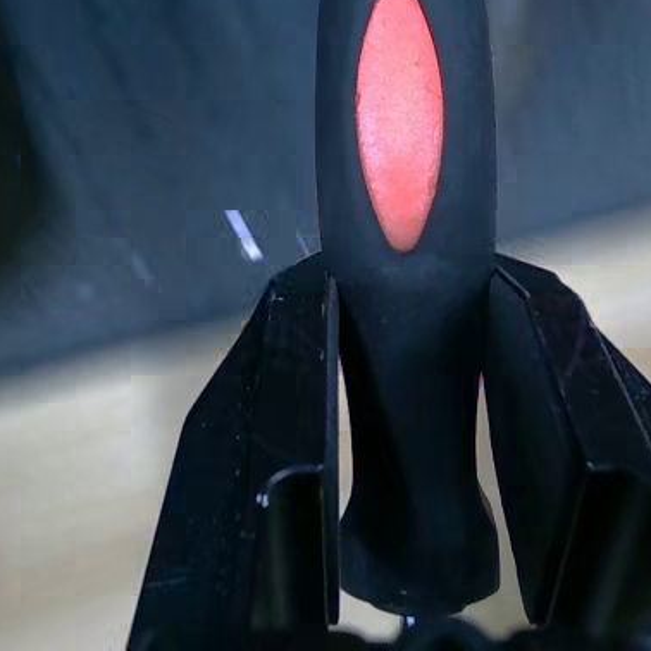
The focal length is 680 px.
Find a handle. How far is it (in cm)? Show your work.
Location: (402, 167)
Endpoints: (328, 266), (493, 262)
Apparent size = sqrt((493 - 328)^2 + (266 - 262)^2) = 165 px
Real size: about 2.2 cm
Distance from the camera = focal length * real size / apparent size = 680 * 2.2 / 165 = 9.1 cm
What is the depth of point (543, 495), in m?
0.070
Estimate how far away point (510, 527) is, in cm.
7.9
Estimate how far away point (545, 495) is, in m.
0.069
